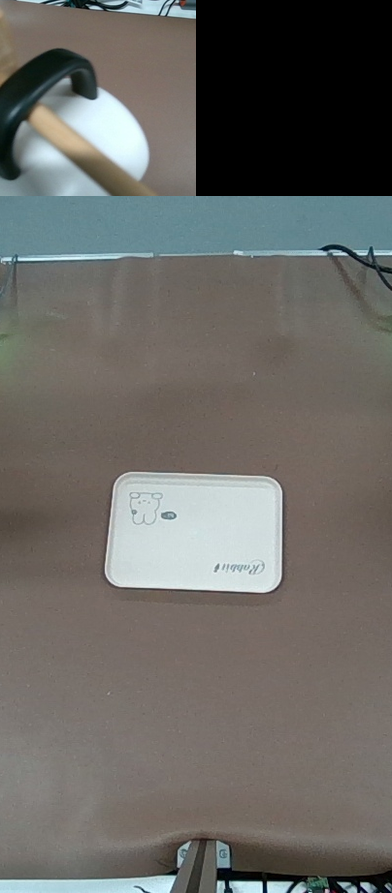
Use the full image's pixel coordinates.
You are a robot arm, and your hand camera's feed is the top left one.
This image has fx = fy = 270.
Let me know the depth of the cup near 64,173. 110 mm
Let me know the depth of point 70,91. 121 mm
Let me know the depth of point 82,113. 119 mm
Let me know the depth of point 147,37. 507 mm
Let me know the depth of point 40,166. 109 mm
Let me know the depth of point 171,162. 440 mm
